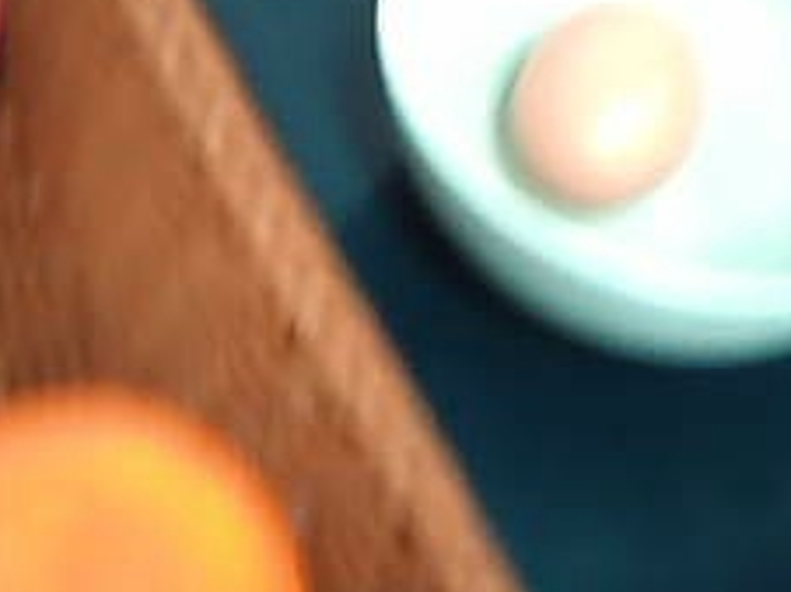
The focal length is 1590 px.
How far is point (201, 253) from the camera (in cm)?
30.2
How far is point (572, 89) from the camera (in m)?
0.365
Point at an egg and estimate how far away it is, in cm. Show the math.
Position in the image: (607, 103)
Endpoints: (509, 106), (701, 106)
Apparent span = 701 - 509 = 192 px
Physical span ≈ 4.6 cm
Depth = focal length · physical span / apparent span = 1590 · 4.6 / 192 = 38.1 cm
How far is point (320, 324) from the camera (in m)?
0.283
